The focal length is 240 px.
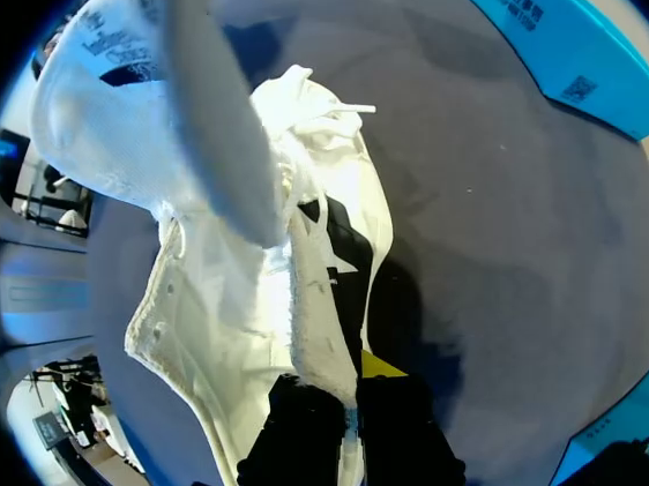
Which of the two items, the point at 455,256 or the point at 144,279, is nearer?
the point at 455,256

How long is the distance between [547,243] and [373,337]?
168 mm

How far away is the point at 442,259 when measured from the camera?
0.16 meters

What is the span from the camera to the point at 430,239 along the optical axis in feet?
0.53

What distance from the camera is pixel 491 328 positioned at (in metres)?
0.14

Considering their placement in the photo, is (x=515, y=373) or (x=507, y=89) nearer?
(x=515, y=373)

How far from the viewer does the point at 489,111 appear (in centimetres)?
16.4

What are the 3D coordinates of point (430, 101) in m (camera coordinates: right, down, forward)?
(0.089, -0.130, 0.175)

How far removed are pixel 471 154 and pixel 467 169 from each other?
0.02 metres

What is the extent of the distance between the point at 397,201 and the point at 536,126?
0.596ft

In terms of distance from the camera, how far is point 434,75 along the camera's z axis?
17.9 centimetres

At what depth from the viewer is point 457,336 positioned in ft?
0.48

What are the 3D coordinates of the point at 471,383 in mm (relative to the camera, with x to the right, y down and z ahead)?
(111, 107, 137)

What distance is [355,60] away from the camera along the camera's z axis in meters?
0.20

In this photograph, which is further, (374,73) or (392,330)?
(374,73)

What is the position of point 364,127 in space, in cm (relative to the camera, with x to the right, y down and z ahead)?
(3.0, -9.5, 18.1)

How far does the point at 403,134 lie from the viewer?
175mm

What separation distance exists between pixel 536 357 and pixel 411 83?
0.27m

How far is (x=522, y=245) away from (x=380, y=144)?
0.14m

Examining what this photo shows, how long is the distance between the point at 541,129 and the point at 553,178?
0.185 feet

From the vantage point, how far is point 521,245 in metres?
0.14
